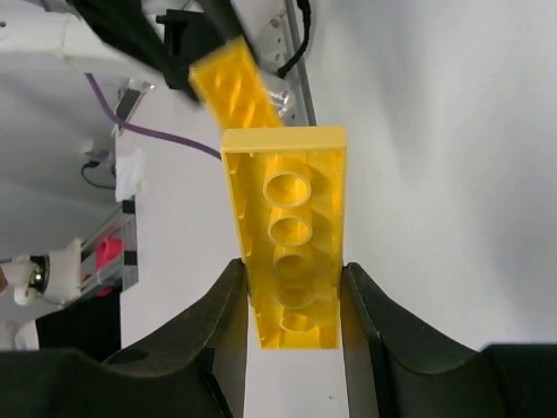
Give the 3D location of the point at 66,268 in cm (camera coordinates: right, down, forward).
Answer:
(-49.9, 13.9, 107.1)

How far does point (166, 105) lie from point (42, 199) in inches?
32.63

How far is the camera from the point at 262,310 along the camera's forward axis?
0.159 metres

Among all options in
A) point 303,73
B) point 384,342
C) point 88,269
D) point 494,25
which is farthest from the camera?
point 88,269

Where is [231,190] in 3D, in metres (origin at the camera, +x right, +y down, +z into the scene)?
(-0.013, -0.005, 0.121)

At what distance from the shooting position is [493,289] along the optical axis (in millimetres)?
345

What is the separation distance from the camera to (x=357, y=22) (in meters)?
0.495

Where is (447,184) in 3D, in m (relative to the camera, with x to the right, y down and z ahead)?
(0.151, -0.022, 0.387)

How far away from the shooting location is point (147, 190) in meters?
0.884

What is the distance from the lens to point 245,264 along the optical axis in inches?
5.54

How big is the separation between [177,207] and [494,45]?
560mm

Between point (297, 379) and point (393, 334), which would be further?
point (297, 379)

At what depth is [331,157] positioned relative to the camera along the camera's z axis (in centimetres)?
11.6

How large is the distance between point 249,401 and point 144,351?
53.3 centimetres

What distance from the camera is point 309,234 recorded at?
131mm

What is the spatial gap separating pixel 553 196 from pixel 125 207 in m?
0.789

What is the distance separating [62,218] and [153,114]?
0.867 metres

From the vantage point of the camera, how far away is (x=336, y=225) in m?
0.130

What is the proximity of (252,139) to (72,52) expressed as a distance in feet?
1.403

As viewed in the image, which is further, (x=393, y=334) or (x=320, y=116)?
(x=320, y=116)

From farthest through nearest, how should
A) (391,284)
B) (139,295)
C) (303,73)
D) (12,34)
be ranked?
(139,295) → (303,73) → (12,34) → (391,284)

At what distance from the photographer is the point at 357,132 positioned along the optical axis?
0.477 m

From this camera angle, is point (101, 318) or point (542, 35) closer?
point (542, 35)
